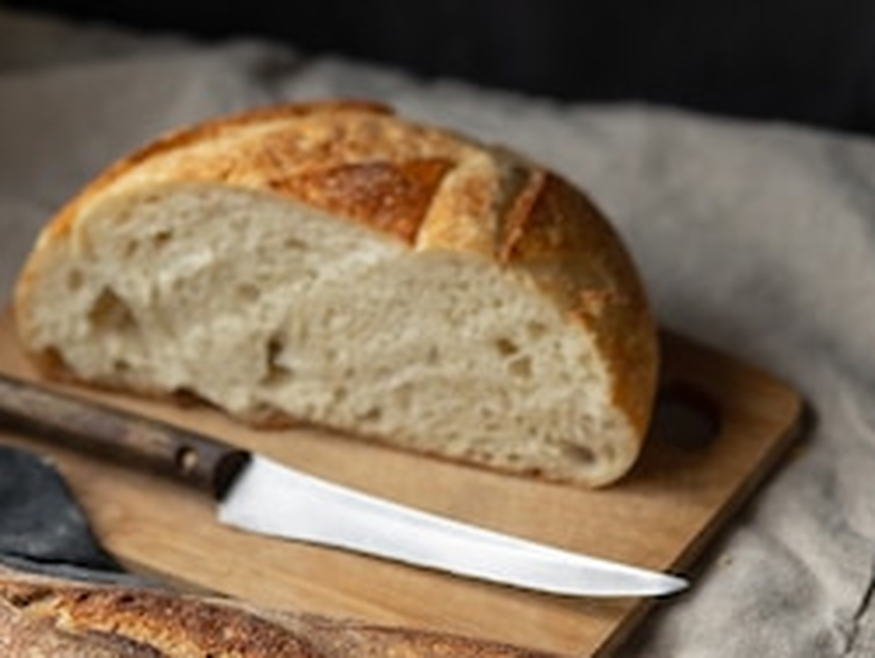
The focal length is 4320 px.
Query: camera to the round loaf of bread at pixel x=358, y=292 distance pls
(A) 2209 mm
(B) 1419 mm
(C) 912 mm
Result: B
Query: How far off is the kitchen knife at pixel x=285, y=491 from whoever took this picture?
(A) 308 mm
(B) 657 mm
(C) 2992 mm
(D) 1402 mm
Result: D
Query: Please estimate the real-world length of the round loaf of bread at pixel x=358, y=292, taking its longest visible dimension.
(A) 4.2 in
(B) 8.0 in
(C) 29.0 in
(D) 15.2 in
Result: B
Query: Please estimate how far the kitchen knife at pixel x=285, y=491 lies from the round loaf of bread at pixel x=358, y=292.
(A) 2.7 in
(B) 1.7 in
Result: A
